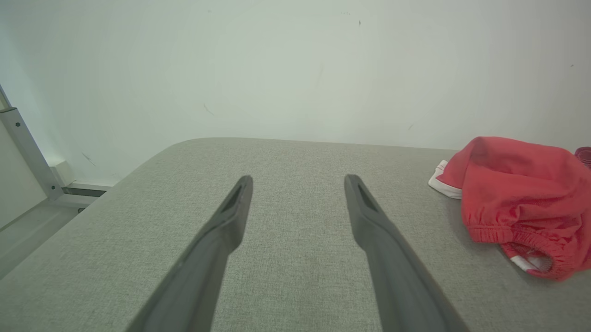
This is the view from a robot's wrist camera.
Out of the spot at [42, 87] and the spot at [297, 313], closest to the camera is the spot at [297, 313].
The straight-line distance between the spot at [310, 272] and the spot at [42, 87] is 96.7 cm.
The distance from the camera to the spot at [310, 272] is 22.0 cm.
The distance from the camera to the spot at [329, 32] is 53.8 cm.
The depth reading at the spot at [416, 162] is 40.3 cm.
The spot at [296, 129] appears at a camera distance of 65.8 cm.
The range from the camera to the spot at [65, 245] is 24.6 cm.
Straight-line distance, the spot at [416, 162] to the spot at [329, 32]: 37.4 cm.
